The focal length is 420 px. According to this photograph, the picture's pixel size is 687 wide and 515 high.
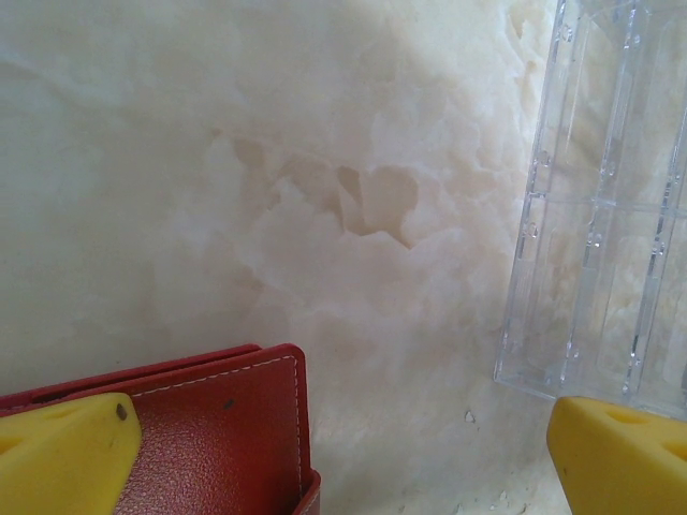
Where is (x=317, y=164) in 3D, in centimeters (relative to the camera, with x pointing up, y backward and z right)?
(3.0, -13.0, -0.6)

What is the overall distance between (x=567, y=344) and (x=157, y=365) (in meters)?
0.21

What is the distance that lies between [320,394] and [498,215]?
0.389 feet

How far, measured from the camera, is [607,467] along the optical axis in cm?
7.5

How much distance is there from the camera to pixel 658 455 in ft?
0.21

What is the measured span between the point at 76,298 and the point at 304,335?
6.7 cm

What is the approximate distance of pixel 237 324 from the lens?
0.401 feet

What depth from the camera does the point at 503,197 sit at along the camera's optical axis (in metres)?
0.20

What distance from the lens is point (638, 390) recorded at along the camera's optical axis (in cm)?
22.2

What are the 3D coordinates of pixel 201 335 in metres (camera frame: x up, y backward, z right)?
(-0.020, -0.116, -0.037)

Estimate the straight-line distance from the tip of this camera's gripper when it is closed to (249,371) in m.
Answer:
0.03

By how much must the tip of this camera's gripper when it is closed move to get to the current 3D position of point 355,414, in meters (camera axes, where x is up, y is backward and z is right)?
(-0.024, -0.066, 0.007)

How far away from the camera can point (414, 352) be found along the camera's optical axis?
176 millimetres

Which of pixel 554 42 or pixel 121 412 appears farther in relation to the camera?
pixel 554 42

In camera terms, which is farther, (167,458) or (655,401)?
(655,401)

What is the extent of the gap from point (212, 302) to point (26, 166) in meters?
0.05

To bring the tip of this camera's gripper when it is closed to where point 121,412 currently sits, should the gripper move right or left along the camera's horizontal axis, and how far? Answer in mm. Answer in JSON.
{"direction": "left", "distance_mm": 47}

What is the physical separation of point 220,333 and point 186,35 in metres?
0.08

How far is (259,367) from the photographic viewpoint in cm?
11.2

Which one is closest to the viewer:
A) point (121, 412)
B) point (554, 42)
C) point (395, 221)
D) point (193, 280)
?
point (121, 412)

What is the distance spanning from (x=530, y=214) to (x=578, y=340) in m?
0.07

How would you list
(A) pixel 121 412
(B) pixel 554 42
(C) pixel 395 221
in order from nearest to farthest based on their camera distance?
(A) pixel 121 412
(C) pixel 395 221
(B) pixel 554 42

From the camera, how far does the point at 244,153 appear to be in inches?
4.52

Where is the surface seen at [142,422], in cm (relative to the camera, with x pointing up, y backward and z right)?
(-3.6, -9.5, -4.4)

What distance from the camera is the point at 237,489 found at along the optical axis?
0.11 m

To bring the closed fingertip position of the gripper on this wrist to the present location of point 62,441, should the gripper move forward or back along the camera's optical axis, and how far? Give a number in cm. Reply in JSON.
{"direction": "back", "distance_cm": 2.1}

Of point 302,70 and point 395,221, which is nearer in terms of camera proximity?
point 302,70
